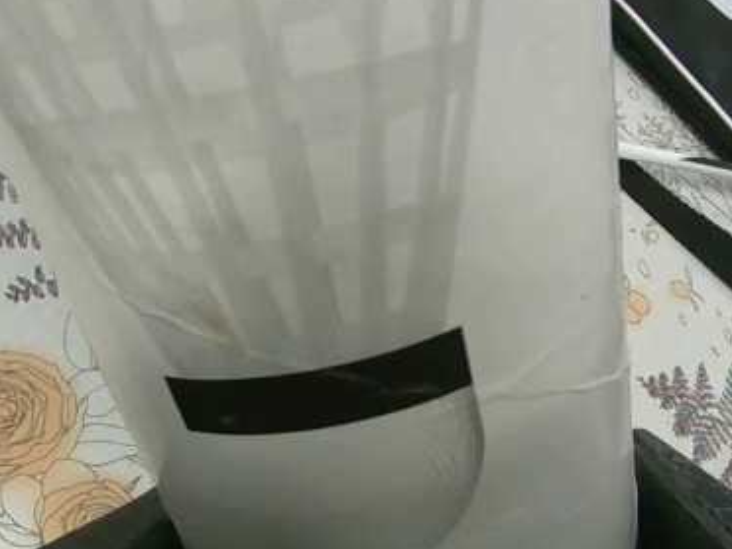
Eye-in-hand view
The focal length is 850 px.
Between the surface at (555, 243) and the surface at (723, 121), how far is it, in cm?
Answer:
35.5
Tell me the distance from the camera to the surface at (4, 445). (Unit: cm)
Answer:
23.9
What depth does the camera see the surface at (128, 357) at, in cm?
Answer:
7.7
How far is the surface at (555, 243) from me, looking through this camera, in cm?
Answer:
7.4
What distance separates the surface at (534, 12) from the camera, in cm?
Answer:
6.7
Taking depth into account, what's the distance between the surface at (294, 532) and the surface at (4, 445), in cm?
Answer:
18.5
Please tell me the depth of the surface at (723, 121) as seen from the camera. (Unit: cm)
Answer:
38.8
